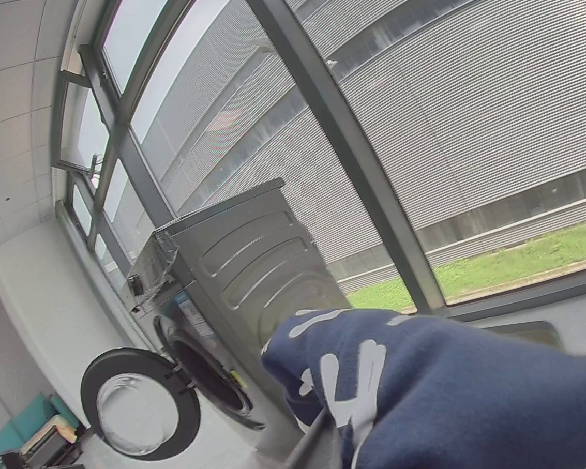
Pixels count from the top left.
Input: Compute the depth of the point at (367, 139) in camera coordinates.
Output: About 97.1 centimetres from the camera.
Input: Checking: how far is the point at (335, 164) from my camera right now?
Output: The depth is 106.8 centimetres.
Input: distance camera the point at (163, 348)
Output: 88.5 centimetres, roughly.
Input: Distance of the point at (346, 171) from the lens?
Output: It's about 90.9 centimetres away.
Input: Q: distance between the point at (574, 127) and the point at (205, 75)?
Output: The distance is about 162.5 centimetres.
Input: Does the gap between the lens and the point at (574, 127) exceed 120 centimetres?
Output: No.
